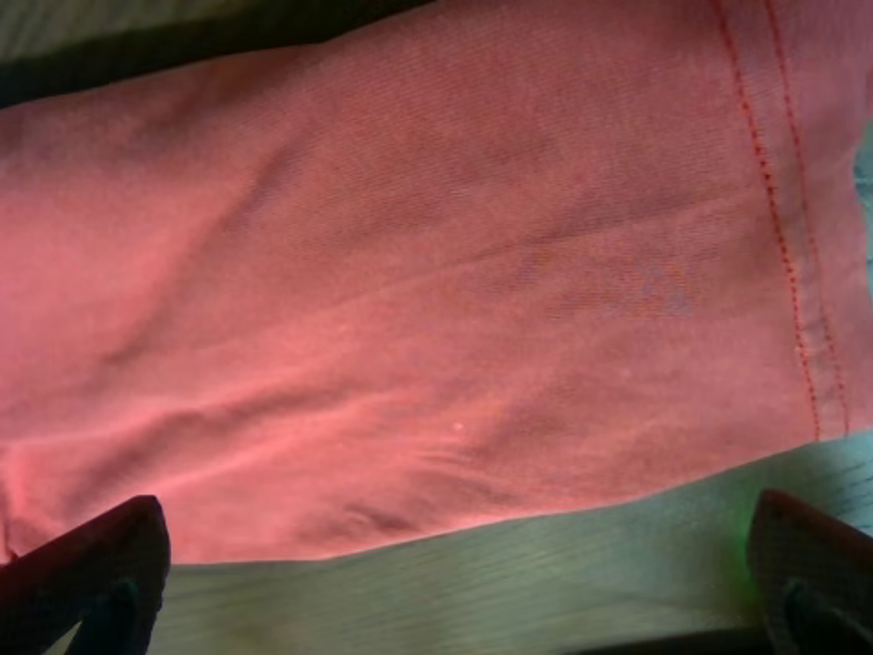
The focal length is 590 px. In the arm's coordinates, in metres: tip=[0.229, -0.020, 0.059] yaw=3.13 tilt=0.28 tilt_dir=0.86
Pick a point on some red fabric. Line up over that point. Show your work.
Red fabric: pixel (404, 282)
Going straight down, the gripper lands at: (500, 320)
Offset right in the image ≈ -0.023 m
Offset up in the image ≈ 0.009 m
Image right, in the arm's axes = (cos(yaw), sin(yaw)) = (cos(3.13), sin(3.13)) = (-1.000, 0.012)
Image up, in the arm's axes = (-sin(yaw), cos(yaw)) = (-0.012, -1.000)
Move = offset right × image right + offset up × image up = -0.023 × (-1.000, 0.012) + 0.009 × (-0.012, -1.000) = (0.023, -0.009) m
Goal = tip + move = (0.229, -0.020) + (0.023, -0.009) = (0.252, -0.029) m
Length of the move = √(0.023² + (-0.009)²) = 0.025 m
Lined up before moving (within 0.02 m)? 0.025 ≥ 0.02, so no
